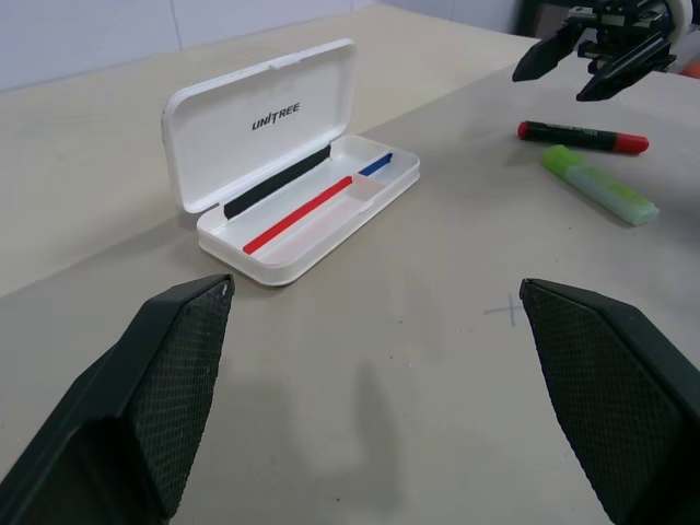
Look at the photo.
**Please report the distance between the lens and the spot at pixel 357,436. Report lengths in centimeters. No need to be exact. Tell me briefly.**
Looks like 19 cm.

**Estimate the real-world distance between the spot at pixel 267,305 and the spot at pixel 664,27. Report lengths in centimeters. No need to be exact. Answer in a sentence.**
The distance is about 35 cm.

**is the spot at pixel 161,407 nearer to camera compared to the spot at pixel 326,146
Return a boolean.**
true

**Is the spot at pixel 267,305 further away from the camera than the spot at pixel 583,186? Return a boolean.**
false

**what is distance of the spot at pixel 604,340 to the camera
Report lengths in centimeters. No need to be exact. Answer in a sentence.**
That's 7 cm.

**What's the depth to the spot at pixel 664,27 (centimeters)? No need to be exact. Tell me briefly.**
Roughly 32 cm from the viewpoint.

